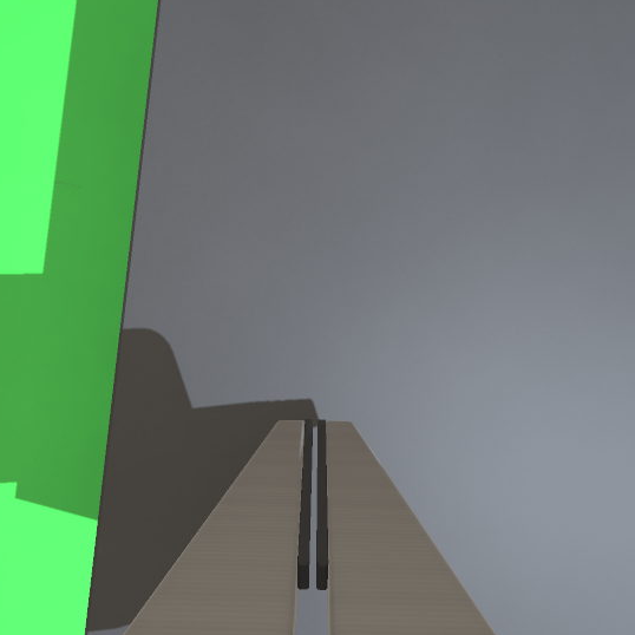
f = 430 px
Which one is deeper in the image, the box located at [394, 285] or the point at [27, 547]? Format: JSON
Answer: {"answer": "point at [27, 547]"}
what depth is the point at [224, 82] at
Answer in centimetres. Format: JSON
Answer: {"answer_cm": 9}
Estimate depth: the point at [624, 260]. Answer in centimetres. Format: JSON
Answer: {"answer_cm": 10}
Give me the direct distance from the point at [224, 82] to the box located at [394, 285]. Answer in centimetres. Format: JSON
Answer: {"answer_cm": 6}
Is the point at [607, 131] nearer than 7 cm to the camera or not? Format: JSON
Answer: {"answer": false}
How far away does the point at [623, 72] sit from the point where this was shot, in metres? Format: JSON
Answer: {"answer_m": 0.10}
